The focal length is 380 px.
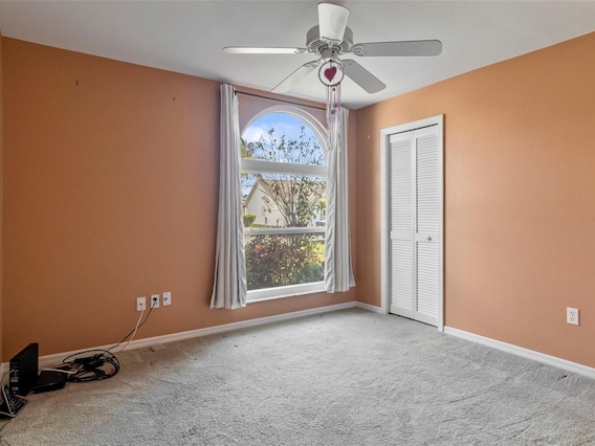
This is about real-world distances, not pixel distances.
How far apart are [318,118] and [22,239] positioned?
3081 millimetres

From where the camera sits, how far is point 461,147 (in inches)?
138

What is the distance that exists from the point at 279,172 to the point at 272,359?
199cm

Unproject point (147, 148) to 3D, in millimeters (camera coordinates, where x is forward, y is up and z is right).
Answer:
(3293, 652, -1308)

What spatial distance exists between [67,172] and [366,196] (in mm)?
3095

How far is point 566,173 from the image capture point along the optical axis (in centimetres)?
278

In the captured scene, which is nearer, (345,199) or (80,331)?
(80,331)

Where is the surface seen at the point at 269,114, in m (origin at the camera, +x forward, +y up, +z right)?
(4.09, 1.17, -0.30)

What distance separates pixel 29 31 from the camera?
8.75 feet

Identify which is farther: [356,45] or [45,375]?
[45,375]

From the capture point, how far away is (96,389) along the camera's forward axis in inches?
98.1

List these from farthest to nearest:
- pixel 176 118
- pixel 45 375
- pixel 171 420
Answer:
pixel 176 118
pixel 45 375
pixel 171 420

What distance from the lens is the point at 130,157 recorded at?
10.5ft

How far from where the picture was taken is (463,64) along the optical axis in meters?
3.23

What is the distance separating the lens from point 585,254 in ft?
8.83

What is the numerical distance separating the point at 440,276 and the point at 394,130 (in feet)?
5.44

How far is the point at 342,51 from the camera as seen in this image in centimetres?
236

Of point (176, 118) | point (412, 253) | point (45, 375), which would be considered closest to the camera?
point (45, 375)

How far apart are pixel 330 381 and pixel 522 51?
2913 mm

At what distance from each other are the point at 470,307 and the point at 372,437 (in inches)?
75.9

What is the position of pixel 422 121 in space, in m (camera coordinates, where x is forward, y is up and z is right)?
(3.85, 1.03, 1.28)

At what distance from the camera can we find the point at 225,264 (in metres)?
3.58
